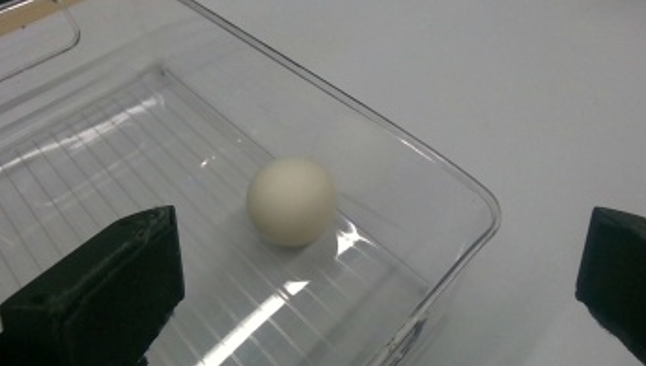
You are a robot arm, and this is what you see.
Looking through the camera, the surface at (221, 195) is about 224 mm away.
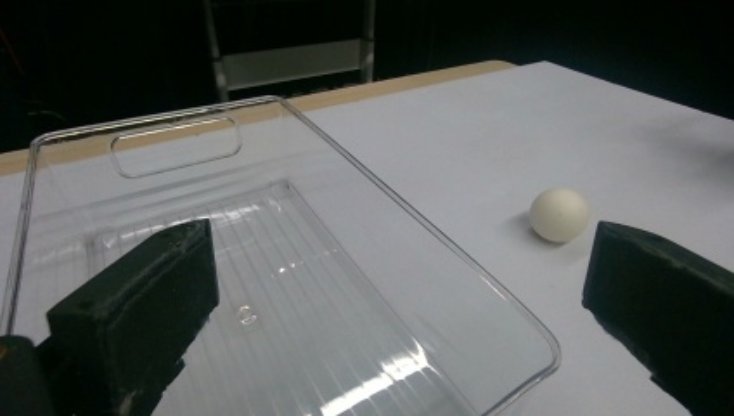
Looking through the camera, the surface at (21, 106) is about 969 mm away.
